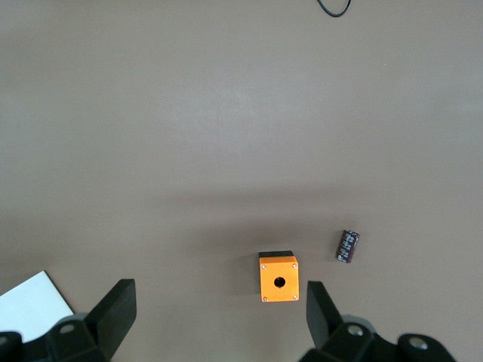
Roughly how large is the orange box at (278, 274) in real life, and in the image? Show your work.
Real size ≈ 9.6 cm
Edges: (278, 251), (280, 301)
Size in pixels = sqrt((280 - 278)^2 + (301 - 251)^2) = 50 px
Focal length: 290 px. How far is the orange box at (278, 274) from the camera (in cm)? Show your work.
Distance from the camera = focal length * real size / size in pixels = 290 * 9.6 / 50 = 55.7 cm
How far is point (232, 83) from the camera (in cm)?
56.9
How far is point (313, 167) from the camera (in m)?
0.592
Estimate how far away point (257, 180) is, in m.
0.595
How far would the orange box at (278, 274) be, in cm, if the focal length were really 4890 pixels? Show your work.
Distance from the camera = focal length * real size / size in pixels = 4890 * 9.6 / 50 = 938.9 cm
